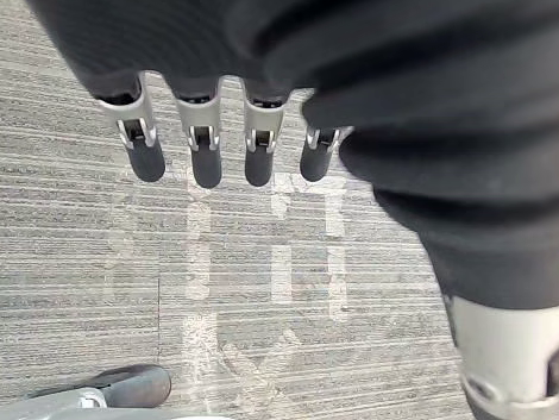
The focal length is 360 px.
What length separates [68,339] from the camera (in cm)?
59.5

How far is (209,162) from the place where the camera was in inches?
6.80

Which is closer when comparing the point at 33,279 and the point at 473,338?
the point at 473,338

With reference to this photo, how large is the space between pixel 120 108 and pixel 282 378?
2.041 ft

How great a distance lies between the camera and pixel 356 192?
78.8 cm

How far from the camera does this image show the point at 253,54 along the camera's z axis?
7.2cm

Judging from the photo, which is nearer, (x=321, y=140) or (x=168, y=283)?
(x=321, y=140)

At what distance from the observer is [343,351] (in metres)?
0.69

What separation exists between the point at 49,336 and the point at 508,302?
69.4 cm

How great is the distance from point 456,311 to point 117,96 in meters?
0.11

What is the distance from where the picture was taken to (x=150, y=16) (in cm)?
7.1

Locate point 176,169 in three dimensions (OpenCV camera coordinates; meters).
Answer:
(-0.203, -0.081, 0.717)

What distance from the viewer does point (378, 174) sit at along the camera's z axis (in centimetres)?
7.0

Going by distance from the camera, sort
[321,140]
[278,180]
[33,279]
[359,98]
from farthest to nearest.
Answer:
[278,180] → [33,279] → [321,140] → [359,98]

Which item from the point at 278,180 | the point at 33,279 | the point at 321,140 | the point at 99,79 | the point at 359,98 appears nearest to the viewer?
the point at 359,98

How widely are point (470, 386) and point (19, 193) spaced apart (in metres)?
0.73

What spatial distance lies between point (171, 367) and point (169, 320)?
80 mm

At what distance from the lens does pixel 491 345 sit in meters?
0.07

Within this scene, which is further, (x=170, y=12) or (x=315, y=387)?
(x=315, y=387)

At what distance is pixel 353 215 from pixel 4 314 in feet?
2.13

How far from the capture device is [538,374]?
0.08 m

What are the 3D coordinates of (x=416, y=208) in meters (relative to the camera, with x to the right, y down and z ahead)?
(0.026, 0.000, 0.067)

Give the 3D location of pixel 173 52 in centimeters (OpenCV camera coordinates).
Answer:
(-2.4, -3.5, 8.1)
